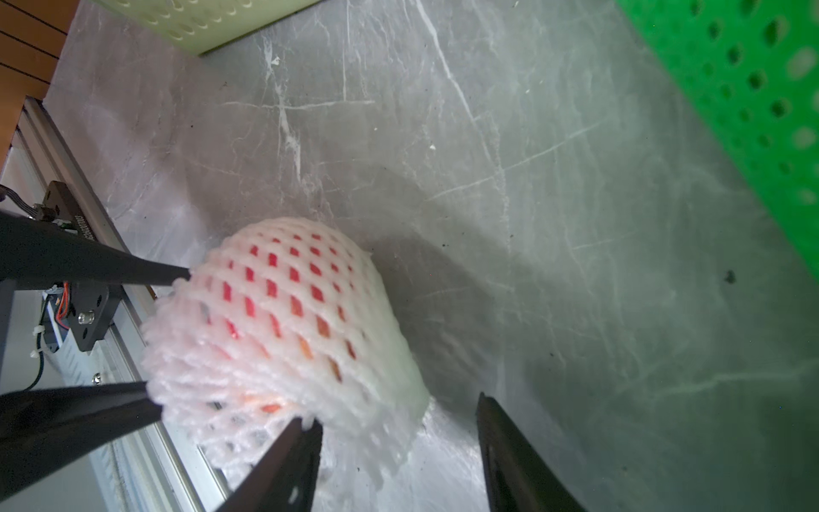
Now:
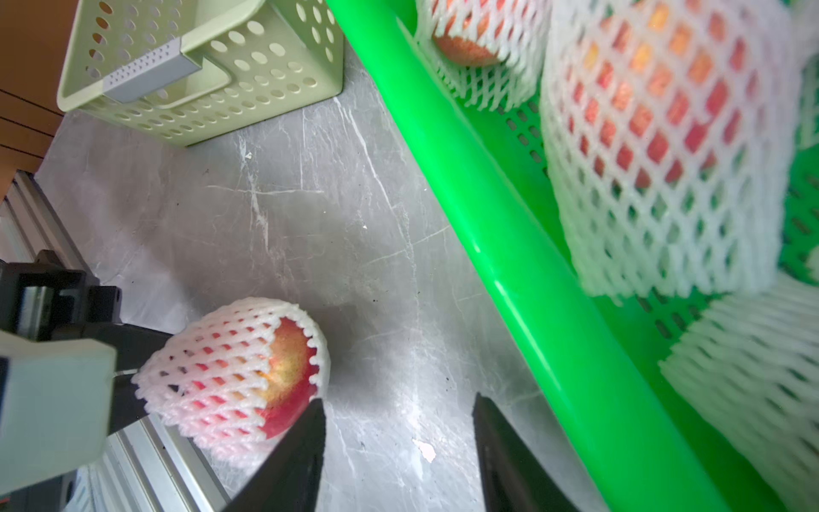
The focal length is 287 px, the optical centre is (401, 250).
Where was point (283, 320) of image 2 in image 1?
moved
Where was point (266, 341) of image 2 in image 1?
moved
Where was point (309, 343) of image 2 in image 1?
moved
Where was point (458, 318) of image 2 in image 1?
[573, 272]
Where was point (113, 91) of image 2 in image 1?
out of view
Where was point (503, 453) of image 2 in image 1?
on the gripper
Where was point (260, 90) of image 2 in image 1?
out of view
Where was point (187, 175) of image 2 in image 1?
[202, 90]
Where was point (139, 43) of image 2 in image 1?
out of view
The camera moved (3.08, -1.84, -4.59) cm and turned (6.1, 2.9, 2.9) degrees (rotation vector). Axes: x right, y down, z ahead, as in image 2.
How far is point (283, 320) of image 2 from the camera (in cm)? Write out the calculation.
Match in image 1: it moved, so can't triangulate
Estimated depth ~ 14.2 cm
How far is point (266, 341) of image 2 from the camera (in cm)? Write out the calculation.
Match in image 1: it moved, so can't triangulate
Estimated depth ~ 13.2 cm
